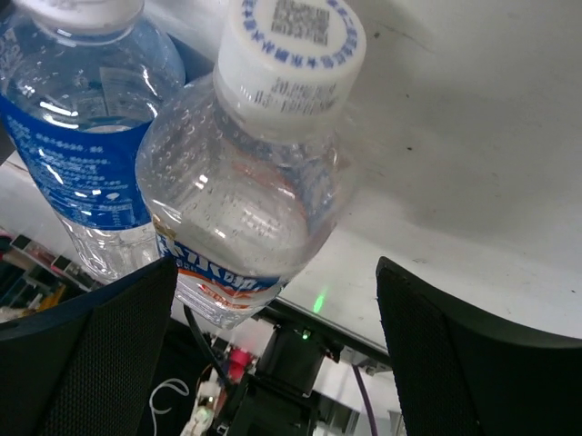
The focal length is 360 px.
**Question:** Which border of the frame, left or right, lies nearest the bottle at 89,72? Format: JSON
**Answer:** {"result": "left"}

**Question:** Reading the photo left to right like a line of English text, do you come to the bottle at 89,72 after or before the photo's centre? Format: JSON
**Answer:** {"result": "before"}

